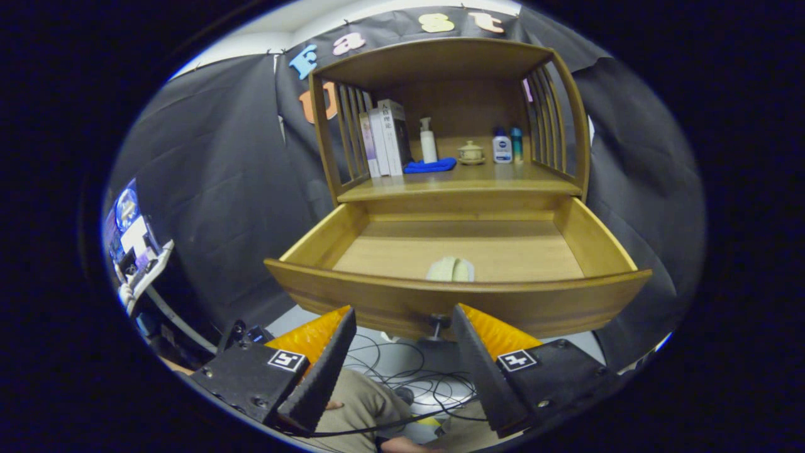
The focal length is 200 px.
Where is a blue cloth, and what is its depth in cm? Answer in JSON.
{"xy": [431, 166], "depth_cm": 58.2}
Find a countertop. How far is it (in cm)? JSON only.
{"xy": [465, 179], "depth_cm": 45.4}
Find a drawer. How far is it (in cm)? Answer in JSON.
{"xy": [459, 296], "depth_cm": 17.7}
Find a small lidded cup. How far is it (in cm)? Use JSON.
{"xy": [471, 153], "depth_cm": 57.5}
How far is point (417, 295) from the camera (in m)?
0.193
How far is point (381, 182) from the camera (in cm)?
53.0
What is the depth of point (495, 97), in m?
0.493
